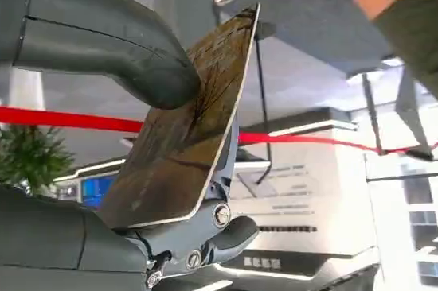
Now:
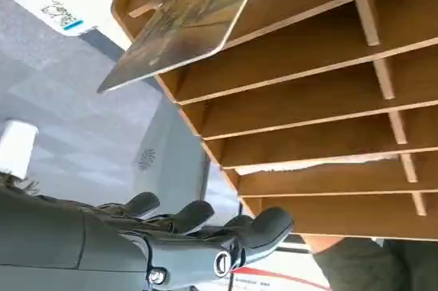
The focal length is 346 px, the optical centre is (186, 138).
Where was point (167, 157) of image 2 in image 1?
[181, 25]
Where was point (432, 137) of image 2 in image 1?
out of view
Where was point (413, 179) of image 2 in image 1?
out of view
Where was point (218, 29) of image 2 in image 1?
moved
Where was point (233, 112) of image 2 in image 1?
out of view
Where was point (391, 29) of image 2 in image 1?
out of view
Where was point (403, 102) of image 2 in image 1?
out of view
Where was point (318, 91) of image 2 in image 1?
out of view
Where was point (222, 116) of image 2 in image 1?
out of view
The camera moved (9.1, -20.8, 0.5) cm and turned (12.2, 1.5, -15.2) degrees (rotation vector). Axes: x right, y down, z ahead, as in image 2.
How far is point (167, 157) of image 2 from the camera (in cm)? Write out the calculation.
Same point in image 1: (181, 25)
Lens distortion: small
Corrected for the turn = (181, 25) rotated by (-12.2, -1.5, 15.2) degrees = (191, 103)
Shift in y = 103 - 157 = -54 px
Pixels from centre = 103 - 138 = -35 px
Depth = (focal length · move down - pixels from centre · move ahead) / shift = (346 · (-20.8) - (-35) · 0.5) / (-54) = (-7196.8 - (-17.5)) / (-54) = -7179.3 / (-54) = 133.0 cm
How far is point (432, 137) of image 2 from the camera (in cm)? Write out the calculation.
Same point in image 1: out of view, so can't triangulate
Depth ≈ 14.5 cm
